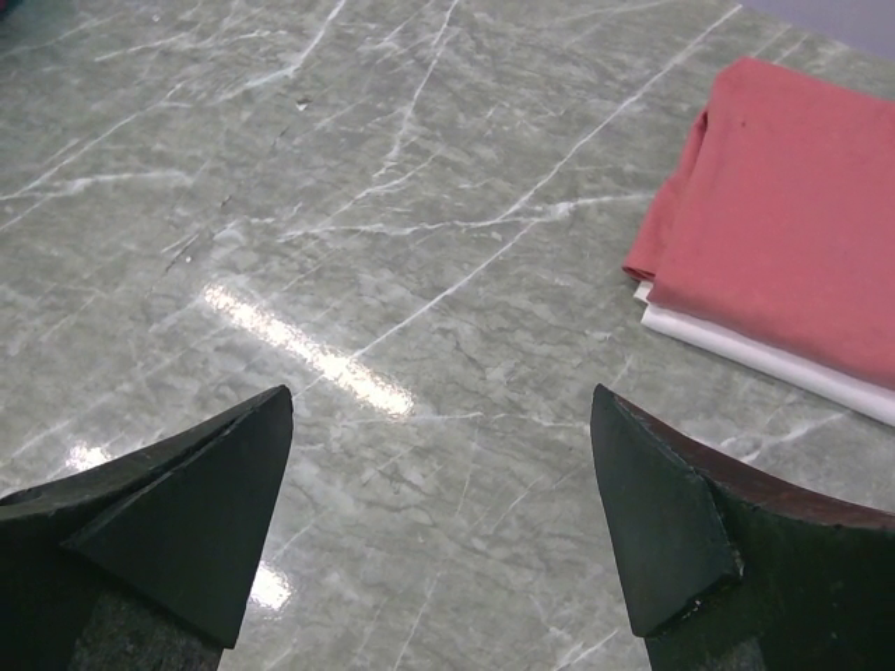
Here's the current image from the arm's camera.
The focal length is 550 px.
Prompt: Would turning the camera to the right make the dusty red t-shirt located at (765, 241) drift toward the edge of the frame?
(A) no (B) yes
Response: (A)

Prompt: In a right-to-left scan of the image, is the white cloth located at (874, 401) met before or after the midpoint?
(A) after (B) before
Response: (B)

